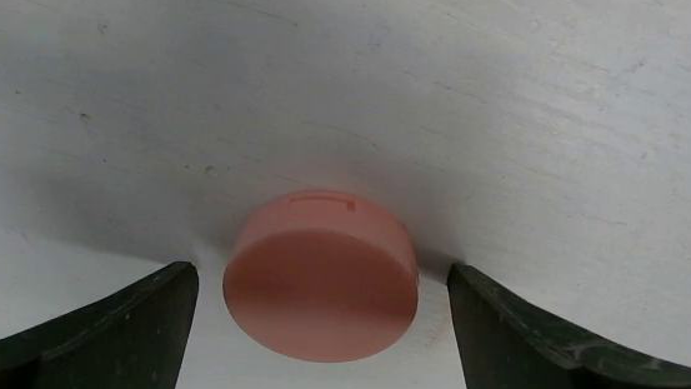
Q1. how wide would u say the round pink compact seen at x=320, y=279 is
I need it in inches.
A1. 2.0 inches

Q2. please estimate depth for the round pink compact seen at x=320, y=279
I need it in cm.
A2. 13.2 centimetres

